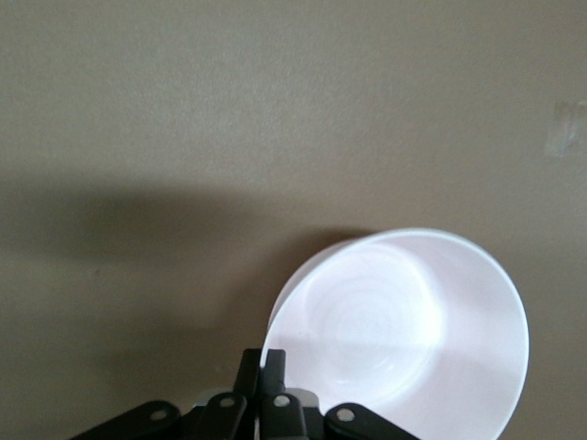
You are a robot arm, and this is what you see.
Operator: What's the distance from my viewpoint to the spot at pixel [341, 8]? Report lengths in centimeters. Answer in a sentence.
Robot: The camera is 16.8cm from the spot at pixel [341, 8].
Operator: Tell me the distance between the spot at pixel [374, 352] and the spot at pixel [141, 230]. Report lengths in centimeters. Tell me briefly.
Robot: Estimated: 12.7cm.
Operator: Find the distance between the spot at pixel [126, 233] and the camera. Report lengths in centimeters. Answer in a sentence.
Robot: The spot at pixel [126, 233] sits about 16.5cm away.
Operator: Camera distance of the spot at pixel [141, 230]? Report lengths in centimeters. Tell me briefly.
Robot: 16.6cm.
